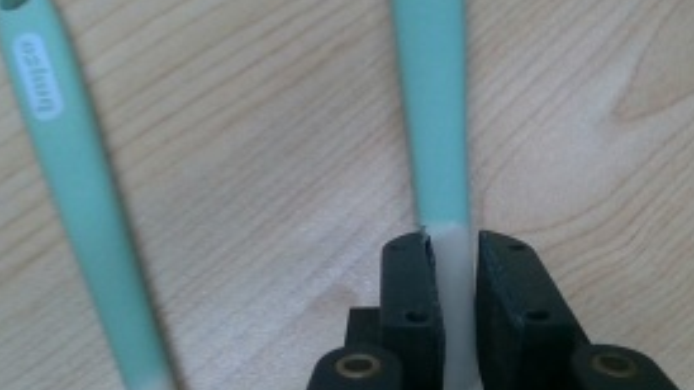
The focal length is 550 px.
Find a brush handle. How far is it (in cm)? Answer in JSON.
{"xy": [34, 41], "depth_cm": 12.9}
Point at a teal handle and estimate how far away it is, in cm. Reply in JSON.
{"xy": [441, 176], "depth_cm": 10.3}
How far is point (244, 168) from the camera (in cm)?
12.8
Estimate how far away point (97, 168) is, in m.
0.122
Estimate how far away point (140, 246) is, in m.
0.124
